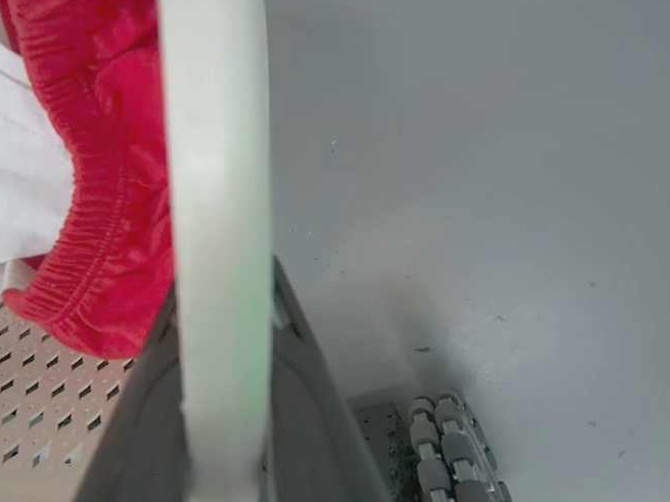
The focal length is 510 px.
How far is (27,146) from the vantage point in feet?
0.507

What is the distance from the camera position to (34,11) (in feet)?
0.424

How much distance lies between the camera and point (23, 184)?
0.523 ft

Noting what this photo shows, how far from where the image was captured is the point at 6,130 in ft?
0.498

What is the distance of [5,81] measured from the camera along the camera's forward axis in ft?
0.481

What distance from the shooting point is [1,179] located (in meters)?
0.157
